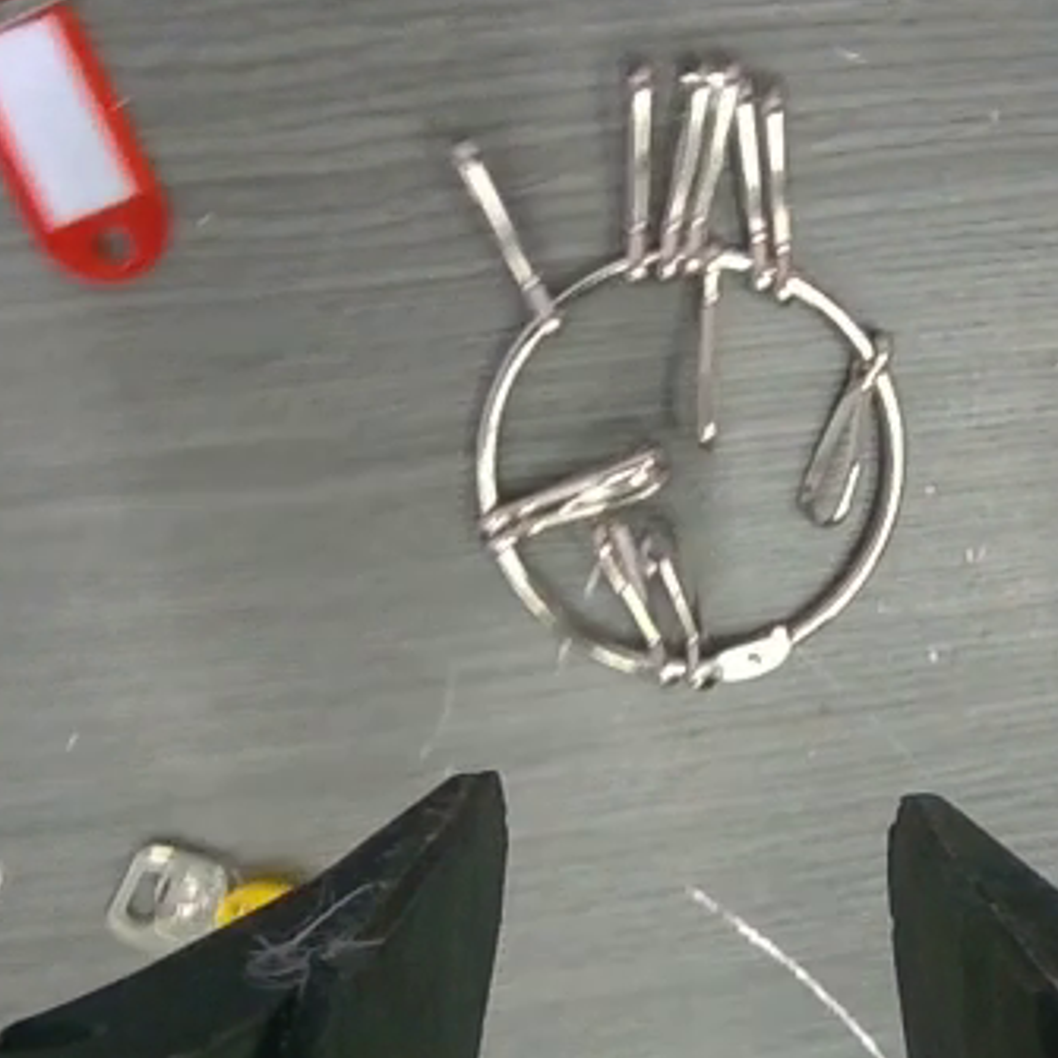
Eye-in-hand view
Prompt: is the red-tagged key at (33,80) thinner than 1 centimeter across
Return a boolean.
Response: false

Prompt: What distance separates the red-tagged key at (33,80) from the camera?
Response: Looking through the camera, the red-tagged key at (33,80) is about 202 millimeters away.

